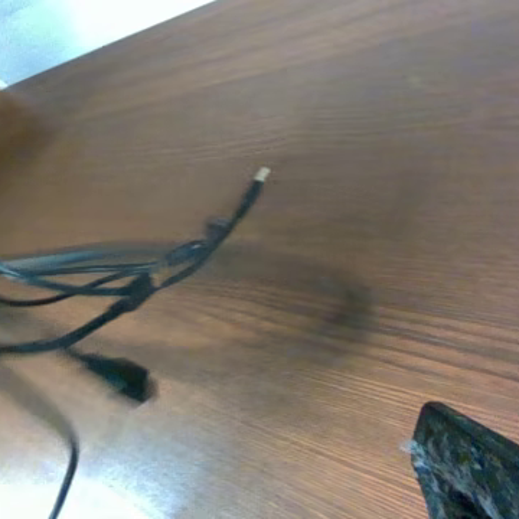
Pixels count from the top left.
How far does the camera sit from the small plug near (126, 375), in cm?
45.1 centimeters

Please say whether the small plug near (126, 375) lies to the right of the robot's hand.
no

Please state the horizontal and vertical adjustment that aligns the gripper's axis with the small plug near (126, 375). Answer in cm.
6.4 centimeters left and 21.9 centimeters down

